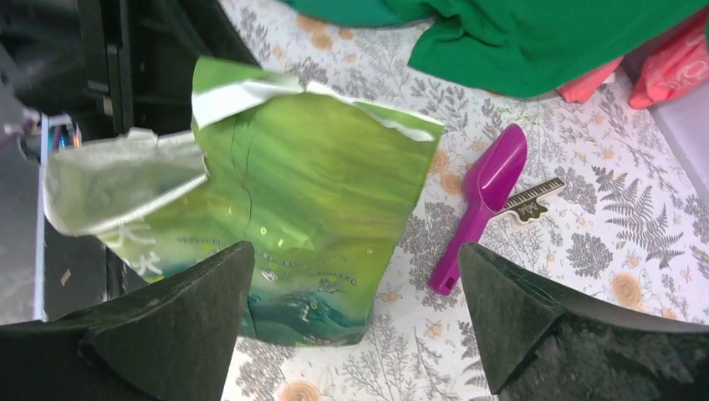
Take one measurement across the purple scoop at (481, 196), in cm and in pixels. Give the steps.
Real size ≈ 22.4 cm
Endpoints: (433, 288), (518, 126)
Apparent size = sqrt((518 - 433)^2 + (288 - 126)^2) = 183 px
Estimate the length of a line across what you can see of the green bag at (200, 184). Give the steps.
Real size ≈ 17.3 cm
Endpoints: (81, 147), (395, 245)
Apparent size = sqrt((395 - 81)^2 + (245 - 147)^2) = 329 px
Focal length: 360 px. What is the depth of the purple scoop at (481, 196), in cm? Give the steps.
Distance = focal length * real size / apparent size = 360 * 22.4 / 183 = 44.1 cm
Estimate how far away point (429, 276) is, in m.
0.422
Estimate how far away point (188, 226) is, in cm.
23.3
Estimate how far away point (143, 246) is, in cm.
23.5
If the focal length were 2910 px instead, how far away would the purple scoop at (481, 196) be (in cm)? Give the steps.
Distance = focal length * real size / apparent size = 2910 * 22.4 / 183 = 356.2 cm
